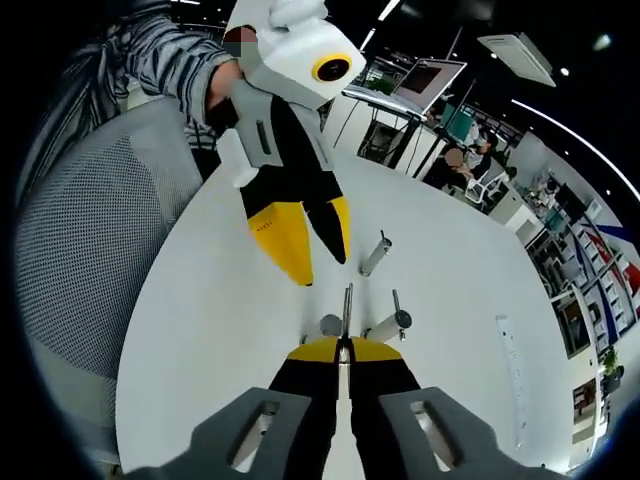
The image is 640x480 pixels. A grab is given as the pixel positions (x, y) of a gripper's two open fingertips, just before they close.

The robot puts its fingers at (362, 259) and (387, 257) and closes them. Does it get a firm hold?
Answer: Yes

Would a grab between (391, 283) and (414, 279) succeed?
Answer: No

